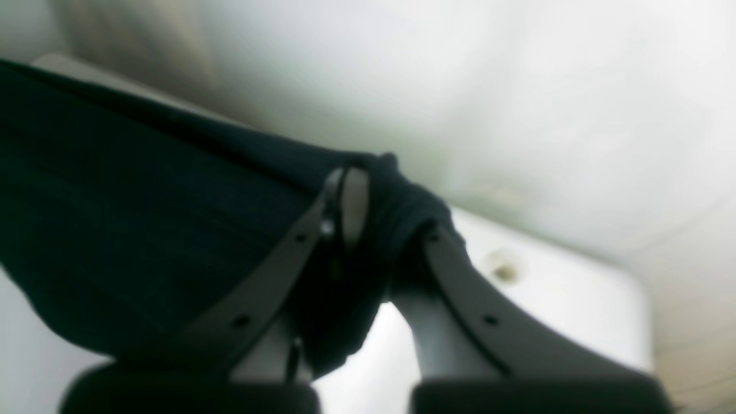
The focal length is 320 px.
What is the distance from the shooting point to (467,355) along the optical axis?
0.058 metres

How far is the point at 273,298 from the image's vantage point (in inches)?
2.51
